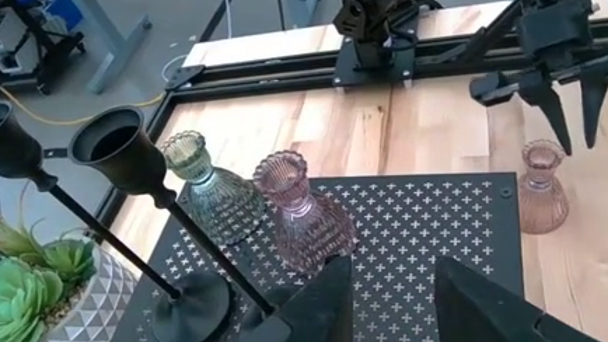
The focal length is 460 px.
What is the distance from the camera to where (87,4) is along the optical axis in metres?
2.675

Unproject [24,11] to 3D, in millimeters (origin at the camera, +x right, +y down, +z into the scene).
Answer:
(-1517, -865, 2722)

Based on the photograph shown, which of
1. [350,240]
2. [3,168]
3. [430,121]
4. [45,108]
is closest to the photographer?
[3,168]

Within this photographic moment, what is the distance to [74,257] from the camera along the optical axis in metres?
0.454

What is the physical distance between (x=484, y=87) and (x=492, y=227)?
0.639 feet

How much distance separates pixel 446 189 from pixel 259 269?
0.548 ft

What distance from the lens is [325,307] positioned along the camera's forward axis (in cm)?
7.6

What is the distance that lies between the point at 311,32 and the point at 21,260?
23.39 inches

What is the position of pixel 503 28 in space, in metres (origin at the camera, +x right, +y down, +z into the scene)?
(0.266, -0.190, 0.590)

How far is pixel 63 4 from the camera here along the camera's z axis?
3055 mm

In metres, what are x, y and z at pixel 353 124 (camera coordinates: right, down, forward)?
(0.073, -0.067, 0.655)

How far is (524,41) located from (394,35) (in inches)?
12.40

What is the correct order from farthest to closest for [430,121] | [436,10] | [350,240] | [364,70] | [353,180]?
[436,10] > [364,70] > [430,121] > [353,180] > [350,240]

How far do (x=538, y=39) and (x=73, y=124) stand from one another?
2.569 m

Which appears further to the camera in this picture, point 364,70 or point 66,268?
point 364,70

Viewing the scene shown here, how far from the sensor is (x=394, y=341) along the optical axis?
0.296 meters

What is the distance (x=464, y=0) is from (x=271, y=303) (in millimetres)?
2244

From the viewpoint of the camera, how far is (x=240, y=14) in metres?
2.814

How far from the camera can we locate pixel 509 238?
32.0 cm

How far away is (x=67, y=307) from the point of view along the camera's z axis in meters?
0.431

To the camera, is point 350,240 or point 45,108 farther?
point 45,108

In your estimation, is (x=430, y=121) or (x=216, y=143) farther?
(x=216, y=143)

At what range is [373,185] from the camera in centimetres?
39.4
